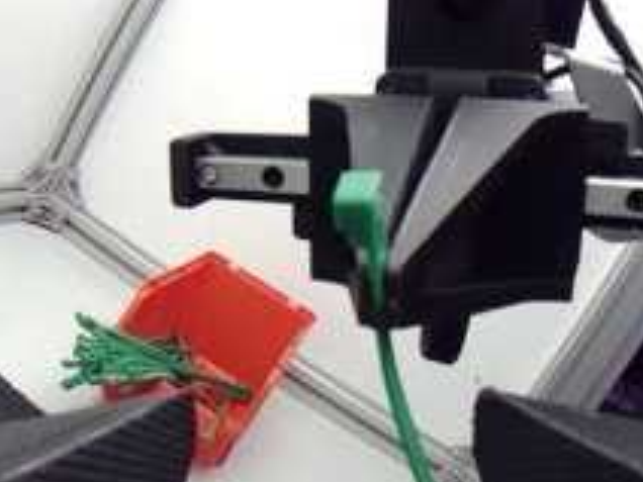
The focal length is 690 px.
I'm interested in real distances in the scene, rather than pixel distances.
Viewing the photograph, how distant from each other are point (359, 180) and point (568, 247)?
8.7 centimetres

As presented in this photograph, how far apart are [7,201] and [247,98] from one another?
0.334 metres

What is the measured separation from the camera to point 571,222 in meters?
0.159

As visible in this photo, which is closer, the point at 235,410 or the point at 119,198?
the point at 235,410

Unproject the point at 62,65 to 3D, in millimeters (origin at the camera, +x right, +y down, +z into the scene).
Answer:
(-333, -224, 818)

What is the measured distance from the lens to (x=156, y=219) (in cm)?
90.2

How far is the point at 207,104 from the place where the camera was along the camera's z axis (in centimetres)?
87.0

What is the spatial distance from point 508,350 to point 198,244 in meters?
0.420

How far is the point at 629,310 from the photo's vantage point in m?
0.764

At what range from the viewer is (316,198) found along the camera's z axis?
18.0cm

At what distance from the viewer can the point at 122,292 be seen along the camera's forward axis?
0.847 metres

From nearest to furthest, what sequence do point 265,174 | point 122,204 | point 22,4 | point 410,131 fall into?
point 410,131, point 265,174, point 22,4, point 122,204

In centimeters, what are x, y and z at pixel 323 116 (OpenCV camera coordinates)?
(0.0, -3.1, 17.0)

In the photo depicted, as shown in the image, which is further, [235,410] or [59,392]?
[235,410]

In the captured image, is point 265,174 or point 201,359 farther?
point 201,359

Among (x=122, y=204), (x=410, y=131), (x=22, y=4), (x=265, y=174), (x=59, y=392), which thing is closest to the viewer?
(x=410, y=131)

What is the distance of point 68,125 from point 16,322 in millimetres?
346

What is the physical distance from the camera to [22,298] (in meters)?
0.685

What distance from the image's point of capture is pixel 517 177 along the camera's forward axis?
16.1cm

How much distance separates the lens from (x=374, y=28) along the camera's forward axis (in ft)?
2.683

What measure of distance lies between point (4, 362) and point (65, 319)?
13.6 centimetres

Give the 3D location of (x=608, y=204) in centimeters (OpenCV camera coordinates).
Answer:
(7.4, -0.9, 16.6)

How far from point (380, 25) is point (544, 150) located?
703 millimetres
